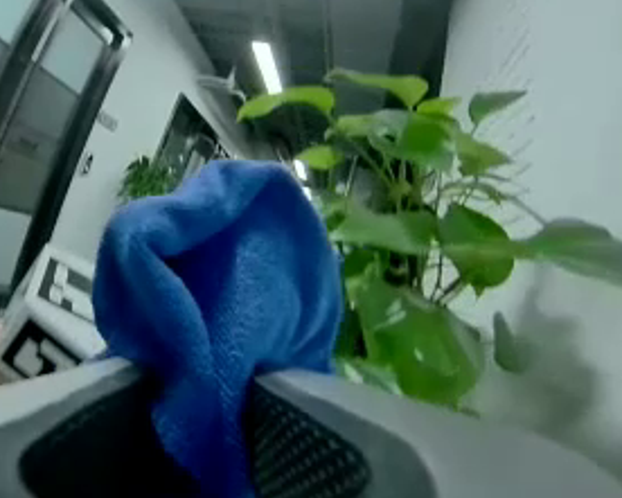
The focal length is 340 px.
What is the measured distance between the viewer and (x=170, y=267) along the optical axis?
0.09m

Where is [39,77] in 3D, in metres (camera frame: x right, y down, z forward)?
(-1.875, -1.206, 1.690)

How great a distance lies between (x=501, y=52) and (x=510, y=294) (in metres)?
0.89

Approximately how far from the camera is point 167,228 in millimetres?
89

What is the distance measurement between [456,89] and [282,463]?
6.845 ft

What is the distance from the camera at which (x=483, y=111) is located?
0.50m

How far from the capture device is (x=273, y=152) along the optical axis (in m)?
5.48

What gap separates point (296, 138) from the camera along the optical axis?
512.4cm

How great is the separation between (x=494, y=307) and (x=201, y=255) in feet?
2.96

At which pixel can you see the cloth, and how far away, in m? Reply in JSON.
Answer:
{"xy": [226, 271], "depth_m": 0.100}

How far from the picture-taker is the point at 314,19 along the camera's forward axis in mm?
2817

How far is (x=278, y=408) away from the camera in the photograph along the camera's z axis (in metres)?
0.09

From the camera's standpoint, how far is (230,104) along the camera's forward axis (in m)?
4.72

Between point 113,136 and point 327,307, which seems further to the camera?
point 113,136

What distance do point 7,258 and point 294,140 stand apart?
13.974 feet

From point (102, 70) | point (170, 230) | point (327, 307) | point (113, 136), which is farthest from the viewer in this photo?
point (113, 136)

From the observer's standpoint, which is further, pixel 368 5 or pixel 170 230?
pixel 368 5

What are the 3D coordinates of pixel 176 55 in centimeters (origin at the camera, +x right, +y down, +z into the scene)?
(-139.4, -215.3, 316.1)
